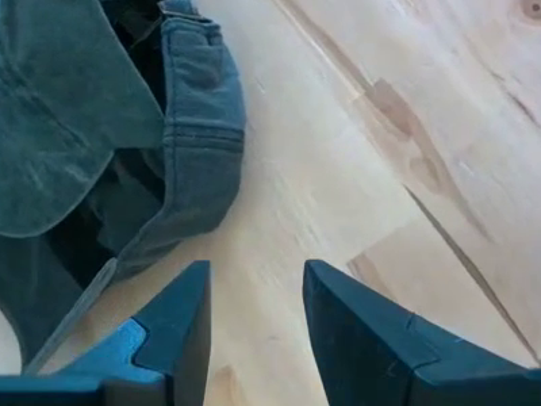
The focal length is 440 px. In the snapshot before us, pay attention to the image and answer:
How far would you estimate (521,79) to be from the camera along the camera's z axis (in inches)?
7.70

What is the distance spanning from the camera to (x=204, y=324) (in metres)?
0.08

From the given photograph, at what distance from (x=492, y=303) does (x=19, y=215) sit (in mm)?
272

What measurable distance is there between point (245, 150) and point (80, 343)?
0.612 feet

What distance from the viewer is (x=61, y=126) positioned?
0.22 meters

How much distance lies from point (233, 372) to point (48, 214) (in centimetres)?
15.2

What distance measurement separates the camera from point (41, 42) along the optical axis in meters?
0.18

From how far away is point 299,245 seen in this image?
0.766 ft

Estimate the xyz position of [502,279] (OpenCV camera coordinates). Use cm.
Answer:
(9.6, 3.2, 19.2)

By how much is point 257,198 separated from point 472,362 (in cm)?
18.8

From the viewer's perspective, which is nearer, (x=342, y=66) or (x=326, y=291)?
(x=326, y=291)

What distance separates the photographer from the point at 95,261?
28.7cm

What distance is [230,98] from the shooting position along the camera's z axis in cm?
22.8

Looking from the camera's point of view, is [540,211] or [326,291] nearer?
[326,291]

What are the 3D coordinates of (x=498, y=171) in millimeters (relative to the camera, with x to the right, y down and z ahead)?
(96, -13, 196)

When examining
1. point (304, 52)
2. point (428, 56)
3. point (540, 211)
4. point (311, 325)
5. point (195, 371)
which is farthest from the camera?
point (304, 52)

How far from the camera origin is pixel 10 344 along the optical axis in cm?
34.0

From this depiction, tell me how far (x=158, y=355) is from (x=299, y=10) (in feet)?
0.74

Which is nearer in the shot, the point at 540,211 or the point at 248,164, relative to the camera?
the point at 540,211

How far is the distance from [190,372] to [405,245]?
16.1 centimetres

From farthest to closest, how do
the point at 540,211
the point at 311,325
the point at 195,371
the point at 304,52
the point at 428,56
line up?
1. the point at 304,52
2. the point at 428,56
3. the point at 540,211
4. the point at 311,325
5. the point at 195,371

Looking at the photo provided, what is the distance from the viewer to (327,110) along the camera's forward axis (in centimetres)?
23.2

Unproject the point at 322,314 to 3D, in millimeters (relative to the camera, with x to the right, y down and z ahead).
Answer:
(11, 24, 94)
